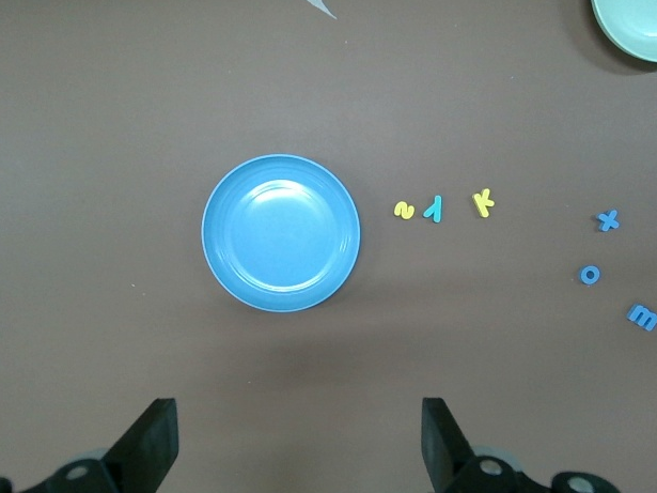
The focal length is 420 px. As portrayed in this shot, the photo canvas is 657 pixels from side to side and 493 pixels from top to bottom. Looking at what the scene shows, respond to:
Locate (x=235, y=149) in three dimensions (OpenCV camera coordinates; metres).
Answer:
(-0.118, -0.124, 0.528)

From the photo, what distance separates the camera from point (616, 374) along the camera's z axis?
0.568 metres

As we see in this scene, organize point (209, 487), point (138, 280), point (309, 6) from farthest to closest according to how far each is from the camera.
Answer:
1. point (209, 487)
2. point (138, 280)
3. point (309, 6)

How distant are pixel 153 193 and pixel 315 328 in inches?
10.88

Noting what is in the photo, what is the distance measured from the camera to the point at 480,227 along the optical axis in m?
0.543

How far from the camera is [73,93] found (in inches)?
20.37

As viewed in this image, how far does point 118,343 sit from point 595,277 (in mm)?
647

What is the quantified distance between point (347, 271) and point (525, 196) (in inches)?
9.93

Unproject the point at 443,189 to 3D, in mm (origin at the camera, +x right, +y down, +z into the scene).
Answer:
(149, -73, 537)

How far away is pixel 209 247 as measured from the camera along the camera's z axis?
1.700 ft

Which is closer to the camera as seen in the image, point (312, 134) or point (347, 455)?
point (312, 134)

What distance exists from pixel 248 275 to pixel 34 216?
29.0 centimetres

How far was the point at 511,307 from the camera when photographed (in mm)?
555

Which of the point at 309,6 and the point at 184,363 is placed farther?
the point at 184,363

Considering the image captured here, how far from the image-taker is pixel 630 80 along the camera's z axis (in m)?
0.525

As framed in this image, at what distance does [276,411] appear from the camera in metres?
0.568

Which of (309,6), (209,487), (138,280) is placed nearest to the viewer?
(309,6)

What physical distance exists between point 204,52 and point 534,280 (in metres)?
0.518

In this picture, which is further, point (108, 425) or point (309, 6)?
point (108, 425)

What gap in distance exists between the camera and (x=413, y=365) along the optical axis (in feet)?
1.846

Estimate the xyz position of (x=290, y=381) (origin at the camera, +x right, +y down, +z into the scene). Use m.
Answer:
(-0.052, 0.184, 0.563)

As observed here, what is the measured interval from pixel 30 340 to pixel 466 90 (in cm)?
66.3

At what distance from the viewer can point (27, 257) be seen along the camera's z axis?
1.771ft
